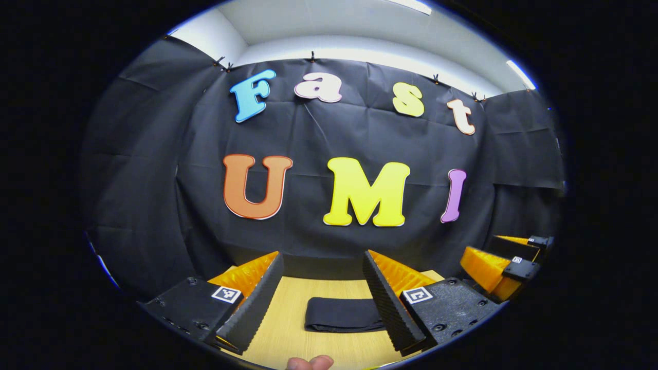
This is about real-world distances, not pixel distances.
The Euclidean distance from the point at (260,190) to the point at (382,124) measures 0.546 m.
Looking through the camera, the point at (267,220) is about 0.565 m away.
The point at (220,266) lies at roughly 0.561 m from the camera.
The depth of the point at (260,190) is 0.567 m.
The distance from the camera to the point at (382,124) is 0.576 m.
